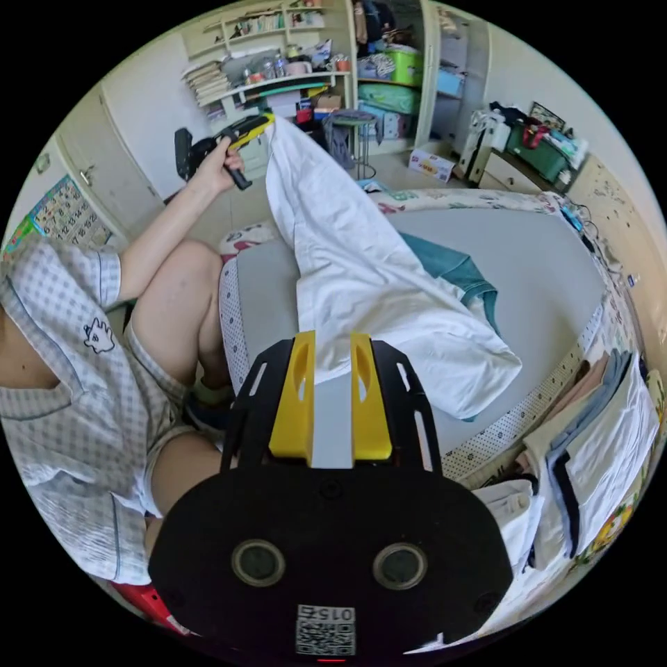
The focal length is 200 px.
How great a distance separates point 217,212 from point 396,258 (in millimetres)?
2150

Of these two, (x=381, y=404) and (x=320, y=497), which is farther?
(x=381, y=404)

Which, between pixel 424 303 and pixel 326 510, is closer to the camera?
pixel 326 510

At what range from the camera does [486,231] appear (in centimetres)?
46.9

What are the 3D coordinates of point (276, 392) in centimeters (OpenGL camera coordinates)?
(-2.5, -2.1, -8.0)

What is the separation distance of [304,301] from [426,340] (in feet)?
0.84

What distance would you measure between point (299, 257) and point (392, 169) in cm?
218.5

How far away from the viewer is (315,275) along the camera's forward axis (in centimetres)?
40.6

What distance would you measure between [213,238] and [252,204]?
0.51 metres

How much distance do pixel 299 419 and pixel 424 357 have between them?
0.33 meters

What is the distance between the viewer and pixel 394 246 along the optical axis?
42.3 centimetres

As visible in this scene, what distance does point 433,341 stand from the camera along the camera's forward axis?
35.8cm

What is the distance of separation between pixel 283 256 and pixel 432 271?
1.155ft

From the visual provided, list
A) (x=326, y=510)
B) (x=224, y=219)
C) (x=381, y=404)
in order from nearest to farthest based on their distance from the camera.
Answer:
(x=326, y=510) → (x=381, y=404) → (x=224, y=219)

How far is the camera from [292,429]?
67mm

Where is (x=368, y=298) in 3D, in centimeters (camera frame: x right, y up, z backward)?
(6.7, 9.0, -39.0)

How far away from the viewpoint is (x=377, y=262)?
1.360 feet

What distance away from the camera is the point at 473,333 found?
1.156ft

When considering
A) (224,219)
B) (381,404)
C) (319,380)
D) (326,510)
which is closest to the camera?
(326,510)

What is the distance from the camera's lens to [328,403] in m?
0.33

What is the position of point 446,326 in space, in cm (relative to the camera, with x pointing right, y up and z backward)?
(22.8, 3.4, -36.6)

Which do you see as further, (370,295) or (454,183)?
(454,183)

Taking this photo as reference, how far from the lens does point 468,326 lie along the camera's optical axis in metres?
0.35
